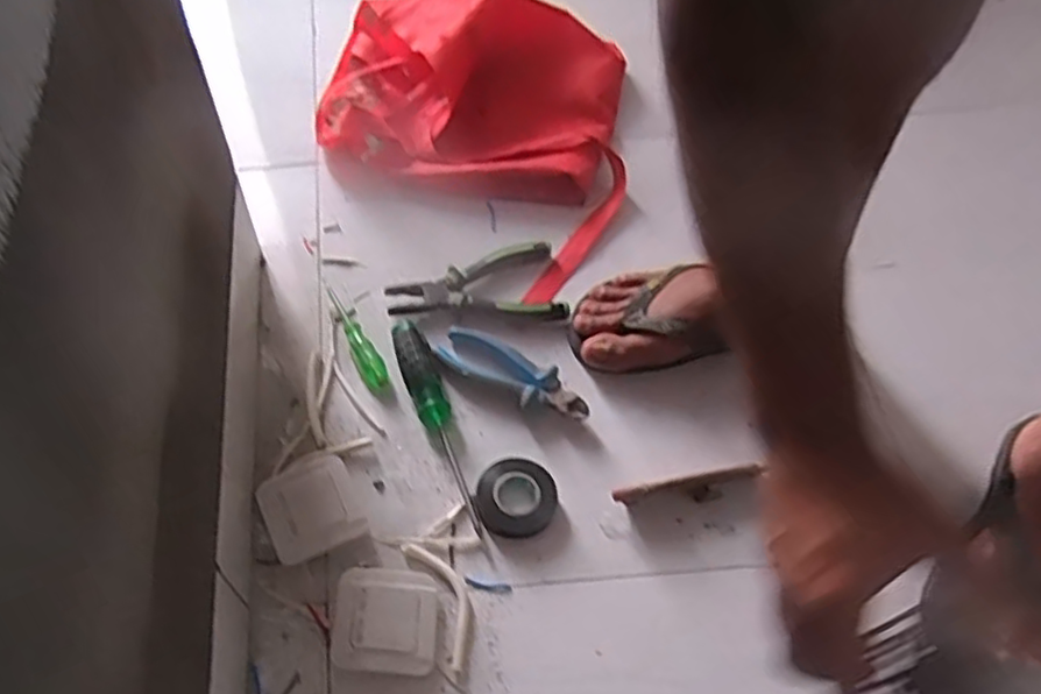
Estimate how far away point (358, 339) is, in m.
0.726
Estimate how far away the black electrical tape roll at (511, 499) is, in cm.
64.2
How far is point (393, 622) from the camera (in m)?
0.582
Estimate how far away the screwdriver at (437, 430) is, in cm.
67.1
